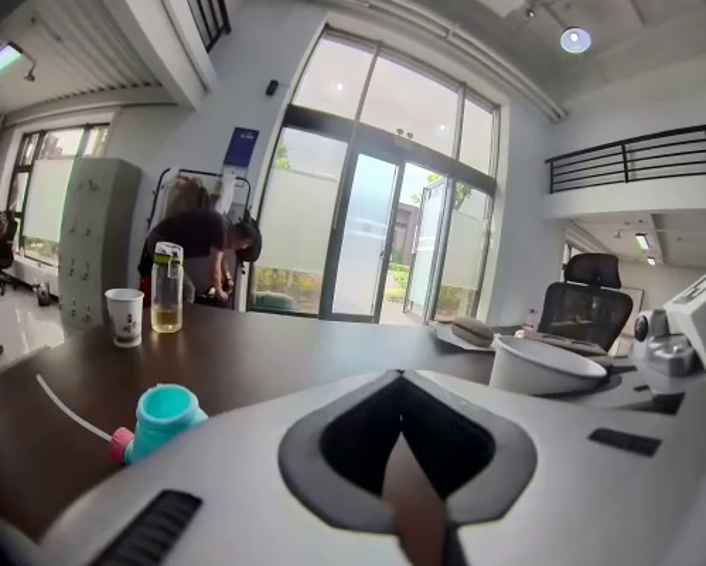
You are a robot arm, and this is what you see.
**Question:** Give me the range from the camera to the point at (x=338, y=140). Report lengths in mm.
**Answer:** Somewhere near 2441 millimetres.

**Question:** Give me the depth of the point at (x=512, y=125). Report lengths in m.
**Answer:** That's 2.460 metres.

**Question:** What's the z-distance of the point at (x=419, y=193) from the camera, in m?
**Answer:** 2.989 metres or so.

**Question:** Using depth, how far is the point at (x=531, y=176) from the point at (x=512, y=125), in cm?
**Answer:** Roughly 99.2 centimetres.

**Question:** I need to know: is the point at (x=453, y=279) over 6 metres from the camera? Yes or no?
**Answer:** No

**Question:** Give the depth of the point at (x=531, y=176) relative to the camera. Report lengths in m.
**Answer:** I'd say 2.670 metres.

